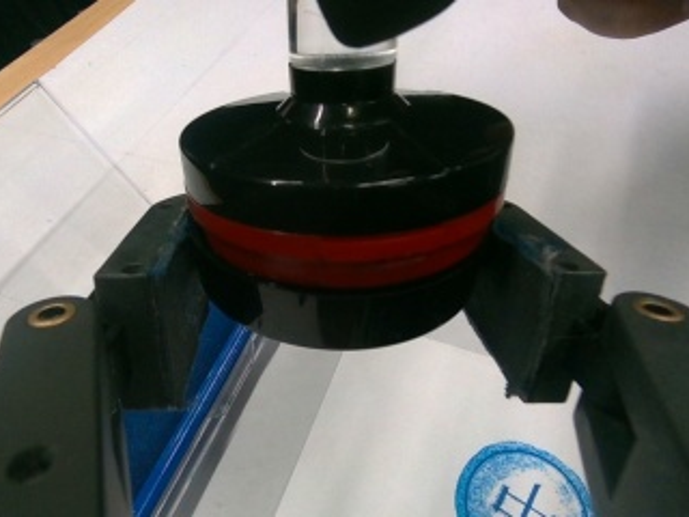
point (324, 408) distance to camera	7.6 in
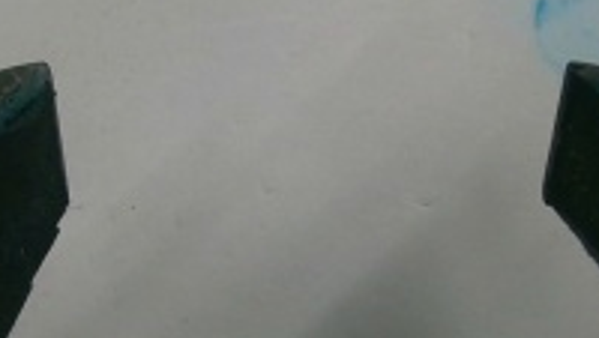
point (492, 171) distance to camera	5.8 in
